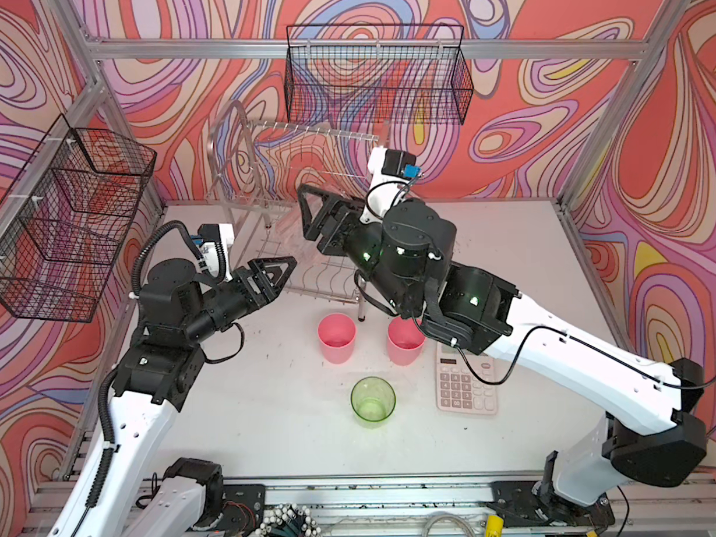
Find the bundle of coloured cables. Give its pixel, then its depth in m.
(289, 531), 0.602 m
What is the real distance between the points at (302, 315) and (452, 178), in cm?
59.5
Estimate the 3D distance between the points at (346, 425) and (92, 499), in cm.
50.8
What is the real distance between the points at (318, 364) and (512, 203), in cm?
75.8
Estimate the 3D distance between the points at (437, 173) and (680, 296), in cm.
62.8
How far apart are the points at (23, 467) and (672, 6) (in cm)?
149.1
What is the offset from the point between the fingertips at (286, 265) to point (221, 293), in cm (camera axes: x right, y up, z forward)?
-8.0, -3.5, -9.2
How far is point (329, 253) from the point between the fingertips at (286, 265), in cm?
19.4
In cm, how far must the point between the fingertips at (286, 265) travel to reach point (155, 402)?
28.3
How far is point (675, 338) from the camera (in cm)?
86.6
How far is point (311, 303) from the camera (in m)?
0.968
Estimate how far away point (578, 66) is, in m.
0.992
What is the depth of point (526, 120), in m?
1.082
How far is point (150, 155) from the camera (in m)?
0.869
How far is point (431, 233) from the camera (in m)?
0.404
